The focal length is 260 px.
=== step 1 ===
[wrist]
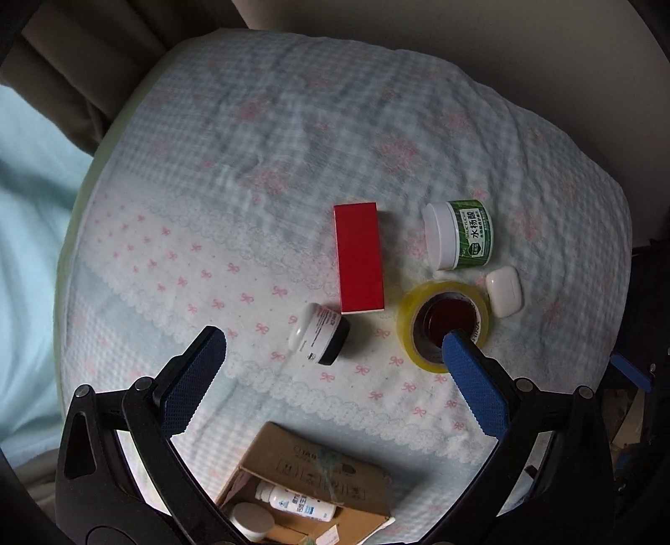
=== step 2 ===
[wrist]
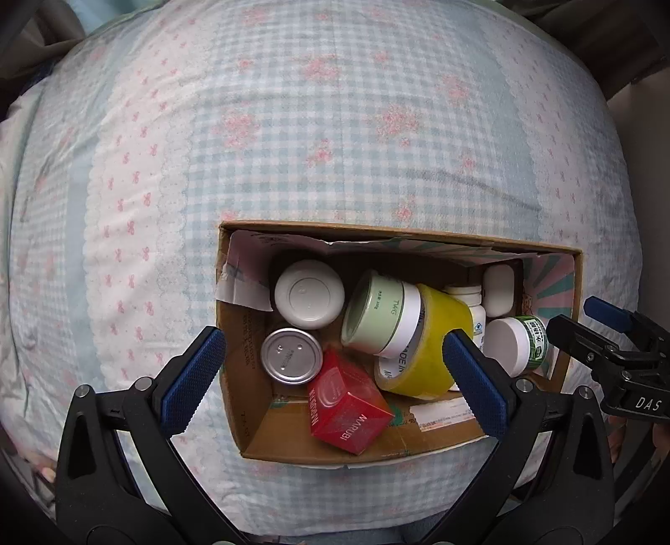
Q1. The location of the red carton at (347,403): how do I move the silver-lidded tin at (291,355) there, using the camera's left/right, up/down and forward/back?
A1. 44 mm to the right, 7 mm down, 62 mm back

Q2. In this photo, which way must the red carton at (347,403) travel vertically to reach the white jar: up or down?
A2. Up

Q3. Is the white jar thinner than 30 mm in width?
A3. No

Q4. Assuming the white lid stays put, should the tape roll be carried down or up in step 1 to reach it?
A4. Up

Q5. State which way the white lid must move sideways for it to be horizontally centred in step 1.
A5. Left

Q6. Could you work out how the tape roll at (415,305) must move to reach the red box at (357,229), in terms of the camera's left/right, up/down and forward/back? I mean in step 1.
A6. 56 mm to the left, 71 mm up, 7 mm forward

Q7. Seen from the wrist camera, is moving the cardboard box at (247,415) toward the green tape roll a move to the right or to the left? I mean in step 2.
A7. Right

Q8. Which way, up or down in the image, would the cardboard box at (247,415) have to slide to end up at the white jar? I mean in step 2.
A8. Up

